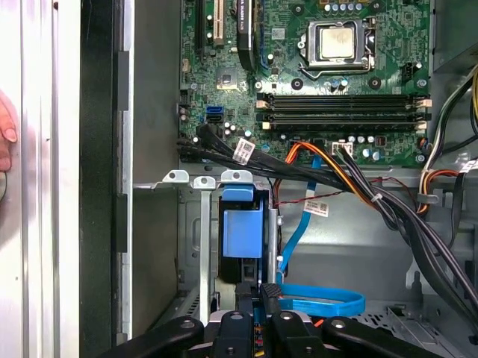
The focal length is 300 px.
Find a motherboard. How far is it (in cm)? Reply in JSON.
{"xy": [327, 74], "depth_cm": 29.2}
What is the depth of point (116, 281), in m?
0.16
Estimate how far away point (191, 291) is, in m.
0.32
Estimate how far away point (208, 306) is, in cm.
16.9
